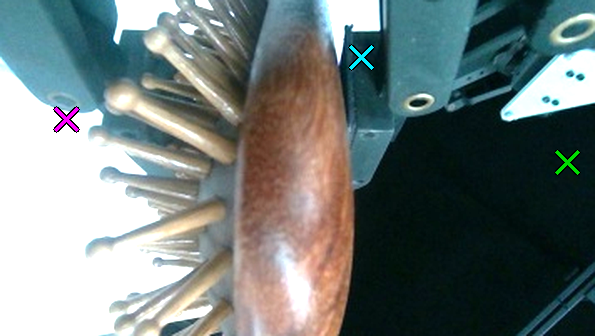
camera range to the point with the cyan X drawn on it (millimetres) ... 81
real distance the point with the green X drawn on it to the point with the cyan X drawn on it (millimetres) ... 1185
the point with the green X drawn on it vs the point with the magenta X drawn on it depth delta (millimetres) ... 751
